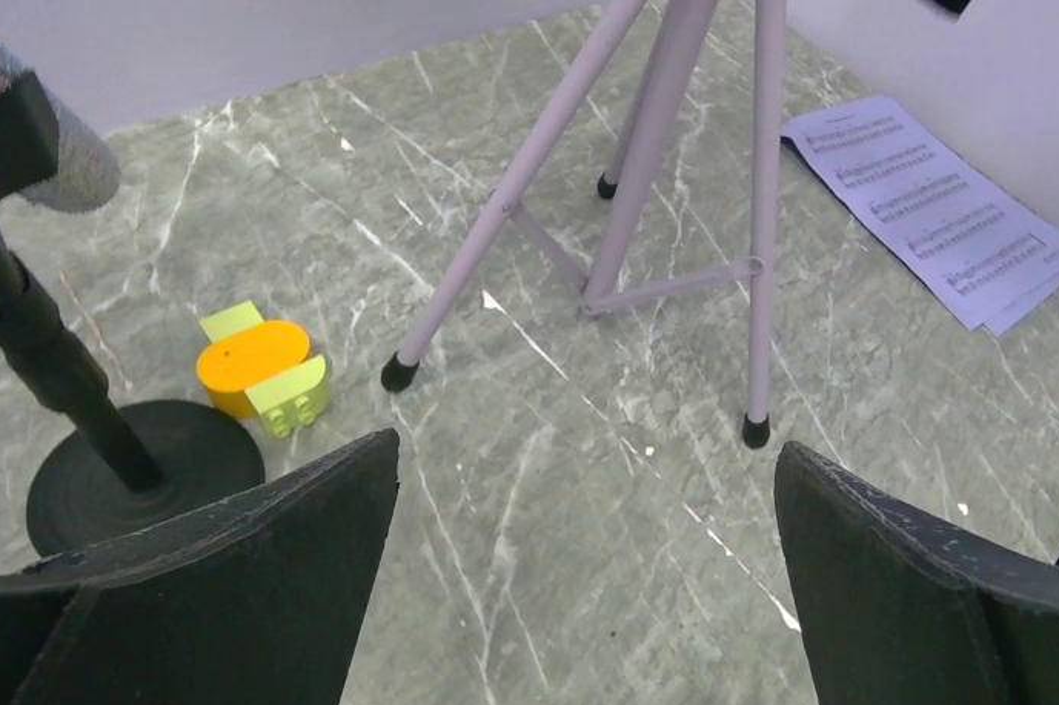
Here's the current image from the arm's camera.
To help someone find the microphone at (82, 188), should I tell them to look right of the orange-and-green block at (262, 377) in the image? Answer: no
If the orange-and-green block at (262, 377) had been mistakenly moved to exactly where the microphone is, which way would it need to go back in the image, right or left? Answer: right
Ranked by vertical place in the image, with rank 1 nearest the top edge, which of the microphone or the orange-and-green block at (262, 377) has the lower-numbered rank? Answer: the microphone
